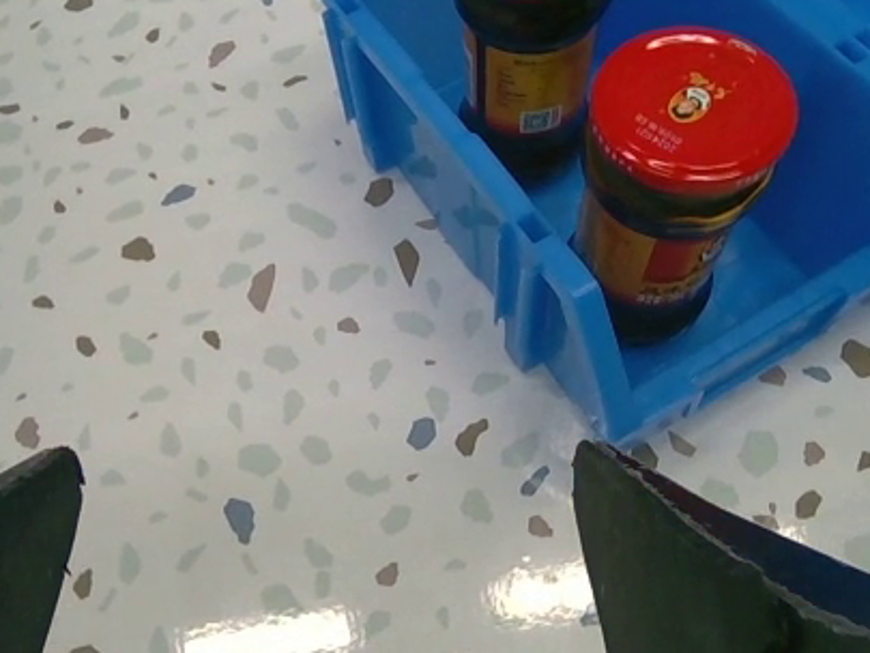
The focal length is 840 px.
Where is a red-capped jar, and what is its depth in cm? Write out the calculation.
Location: (692, 108)
Edge pixels: (589, 141), (738, 219)
Apparent size = √((738 - 589)² + (219 - 141)²) = 168 px
Physical size ≈ 5.8 cm
Distance from the camera = focal length × physical size / apparent size = 840 × 5.8 / 168 = 29.0 cm
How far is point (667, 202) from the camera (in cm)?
27.6
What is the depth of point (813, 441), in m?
0.356
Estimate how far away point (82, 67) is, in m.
0.510
